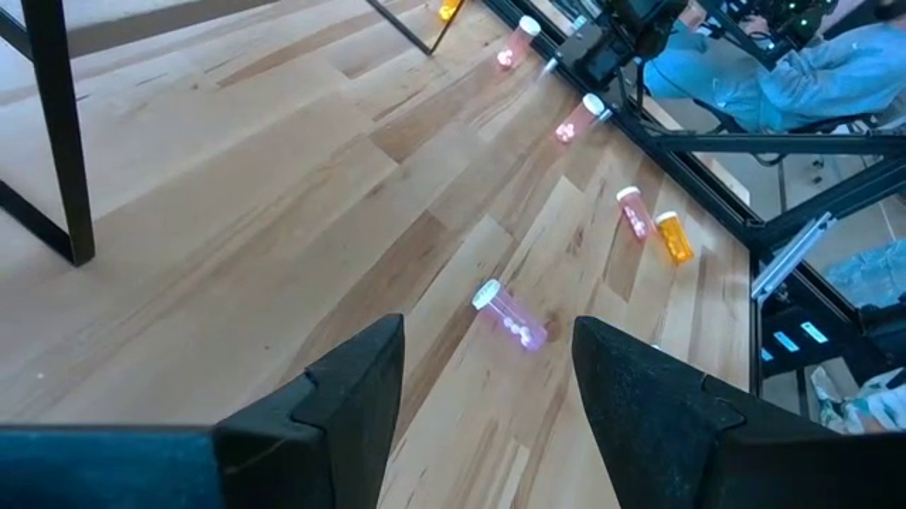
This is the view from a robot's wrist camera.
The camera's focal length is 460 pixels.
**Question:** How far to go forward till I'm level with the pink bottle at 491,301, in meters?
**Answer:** ~0.235 meters

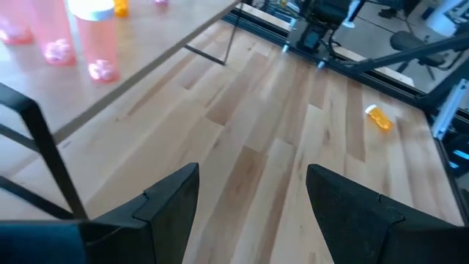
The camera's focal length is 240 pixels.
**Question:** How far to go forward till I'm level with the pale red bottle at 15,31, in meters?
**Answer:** ~0.112 meters

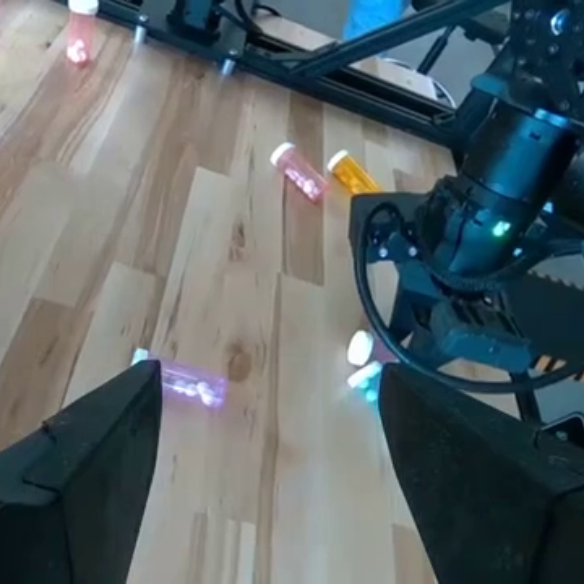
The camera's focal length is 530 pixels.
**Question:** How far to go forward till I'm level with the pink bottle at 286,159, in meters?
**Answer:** ~0.435 meters

